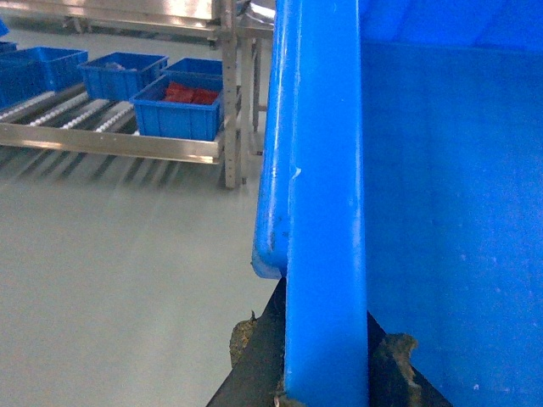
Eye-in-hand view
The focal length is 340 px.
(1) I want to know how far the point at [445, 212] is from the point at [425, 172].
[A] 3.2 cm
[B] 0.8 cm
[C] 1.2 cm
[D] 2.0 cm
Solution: A
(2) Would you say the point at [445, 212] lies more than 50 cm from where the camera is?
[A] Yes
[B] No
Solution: B
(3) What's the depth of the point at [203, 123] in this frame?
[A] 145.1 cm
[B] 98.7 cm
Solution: A
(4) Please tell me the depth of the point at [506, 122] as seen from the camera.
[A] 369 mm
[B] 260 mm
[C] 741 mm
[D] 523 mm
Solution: B
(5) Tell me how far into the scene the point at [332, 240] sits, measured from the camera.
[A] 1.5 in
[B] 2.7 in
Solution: B
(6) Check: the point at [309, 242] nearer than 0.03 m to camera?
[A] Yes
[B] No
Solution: B
